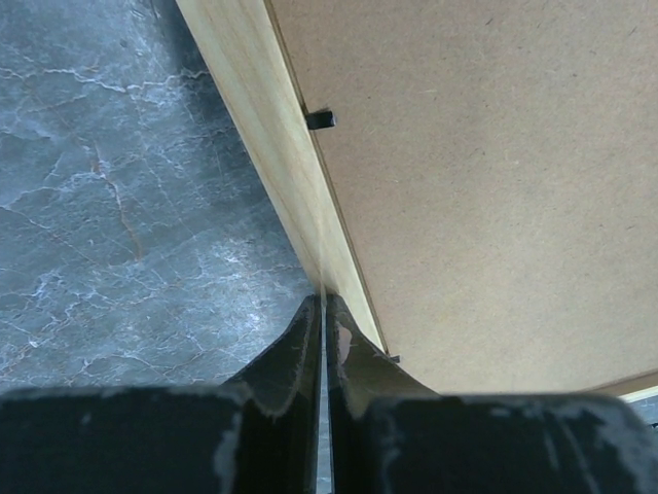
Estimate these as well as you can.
Input: Let me check the distance from the spot at pixel (423, 296) to the spot at pixel (430, 112).
(1) 198 mm
(2) 79 mm
(3) 125 mm
Output: (2) 79 mm
Input: Let me check the distance from the spot at pixel (329, 124) to the spot at pixel (352, 39). In mm, please.
Output: 21 mm
Input: Let me check the distance from the spot at pixel (244, 39) to the spot at pixel (499, 226).
(1) 182 mm
(2) 105 mm
Output: (2) 105 mm
Input: Give me the range from the camera to the spot at pixel (430, 112).
(1) 209 mm
(2) 120 mm
Output: (2) 120 mm
Input: Relative to the camera, is the spot at pixel (352, 39) nearer than the spot at pixel (26, 228)?
(1) No
(2) Yes
Output: (2) Yes
Input: Depth ordering question: the spot at pixel (244, 39) in front of the spot at pixel (499, 226) relative to the camera?
(1) No
(2) Yes
Output: (2) Yes
Input: Quick one: depth of the spot at pixel (329, 124)?
(1) 58 mm
(2) 29 mm
(3) 115 mm
Output: (3) 115 mm
Input: is the camera less than 400 mm away from the spot at pixel (423, 296)
(1) Yes
(2) No
Output: (1) Yes
